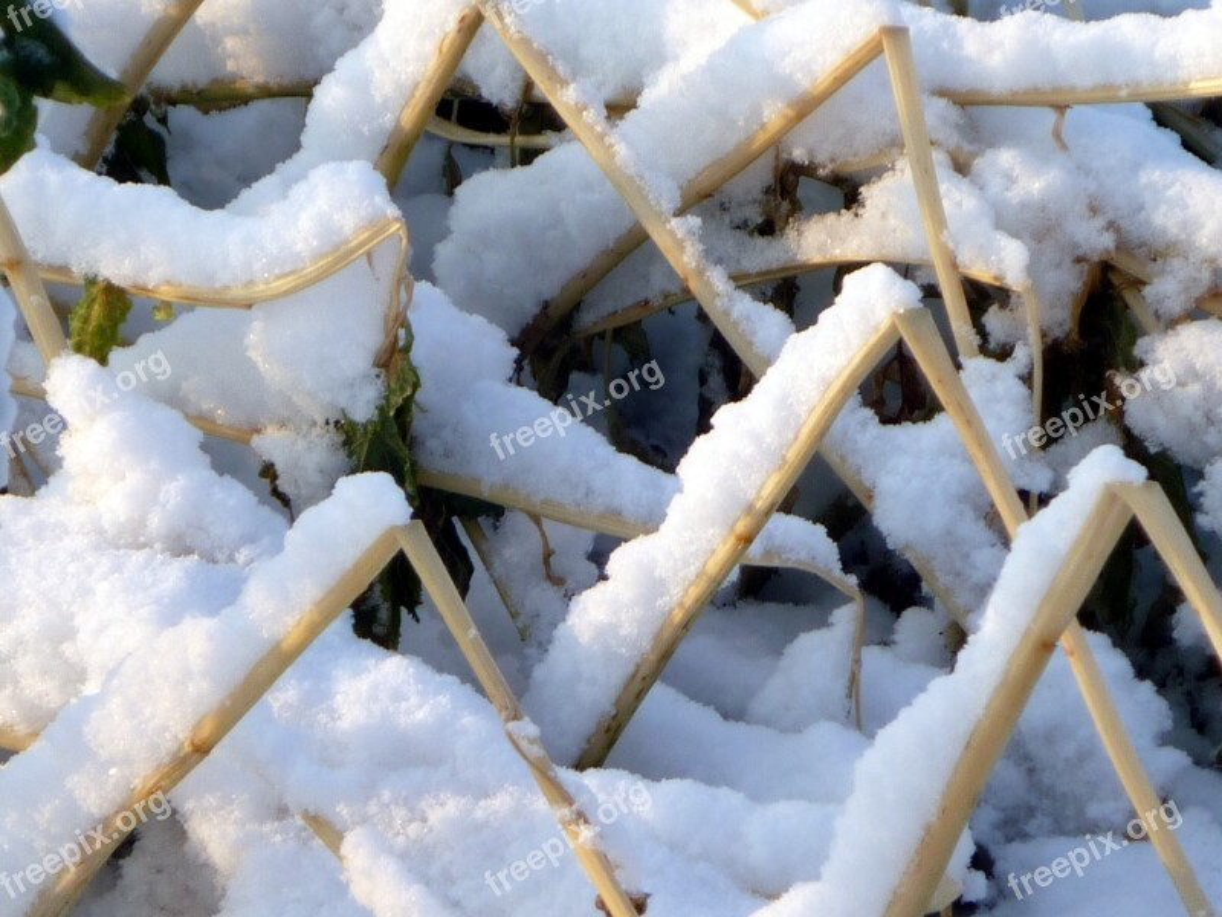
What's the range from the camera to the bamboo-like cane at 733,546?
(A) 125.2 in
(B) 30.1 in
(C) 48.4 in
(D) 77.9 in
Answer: B
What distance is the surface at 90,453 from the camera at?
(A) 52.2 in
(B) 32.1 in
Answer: B
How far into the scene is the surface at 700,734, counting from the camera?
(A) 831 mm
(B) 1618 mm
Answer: A
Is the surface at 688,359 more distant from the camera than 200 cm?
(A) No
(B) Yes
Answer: A
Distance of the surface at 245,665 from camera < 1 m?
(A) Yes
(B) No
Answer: A
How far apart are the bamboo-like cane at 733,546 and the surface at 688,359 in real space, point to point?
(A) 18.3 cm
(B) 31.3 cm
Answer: B
